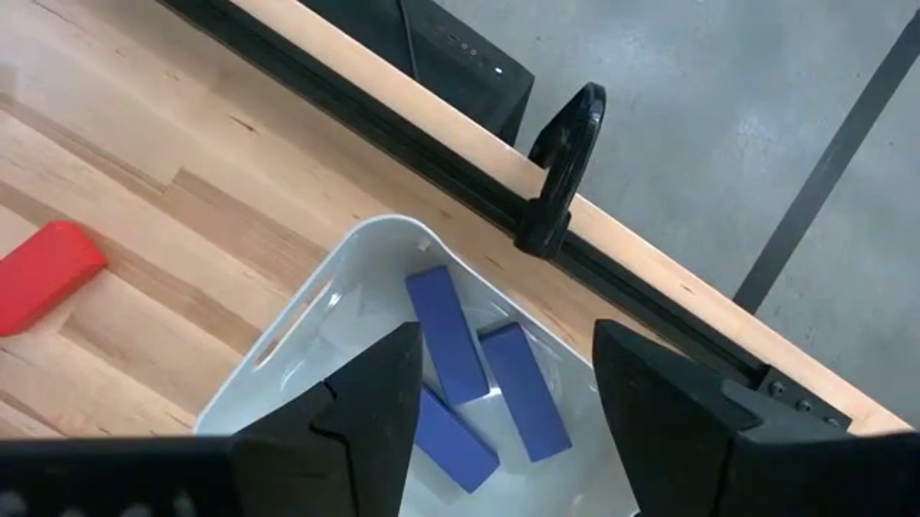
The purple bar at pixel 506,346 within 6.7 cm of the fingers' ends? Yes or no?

No

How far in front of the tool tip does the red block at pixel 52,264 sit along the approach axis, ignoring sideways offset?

The red block at pixel 52,264: 13.2 cm.

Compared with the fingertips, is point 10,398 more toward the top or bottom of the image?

Point 10,398 is nearer the bottom of the image than the fingertips.

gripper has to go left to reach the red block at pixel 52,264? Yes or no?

Yes

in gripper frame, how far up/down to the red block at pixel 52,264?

For the arm to point straight at the red block at pixel 52,264, its up/down shift in the end effector's frame is 3.3 cm down.

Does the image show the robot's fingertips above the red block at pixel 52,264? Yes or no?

No.

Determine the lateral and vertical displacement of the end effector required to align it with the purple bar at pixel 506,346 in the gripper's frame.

Shift 1.1 cm to the right and 8.4 cm down.

